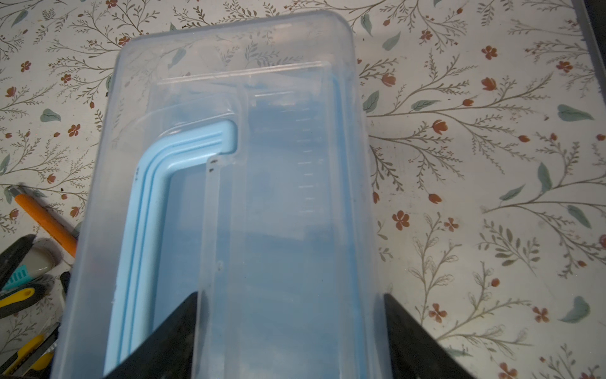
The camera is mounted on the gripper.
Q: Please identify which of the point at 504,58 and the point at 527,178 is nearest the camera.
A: Looks like the point at 527,178.
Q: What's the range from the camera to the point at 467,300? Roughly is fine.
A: It's 186 mm away.
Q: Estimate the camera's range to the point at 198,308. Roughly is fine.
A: About 85 mm.
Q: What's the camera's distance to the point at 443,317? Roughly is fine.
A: Somewhere near 185 mm.
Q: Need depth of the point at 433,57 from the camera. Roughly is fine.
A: 246 mm or so.
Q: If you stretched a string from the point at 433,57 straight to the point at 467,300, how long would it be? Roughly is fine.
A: 241 mm
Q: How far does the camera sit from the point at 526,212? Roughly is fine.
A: It's about 198 mm away.
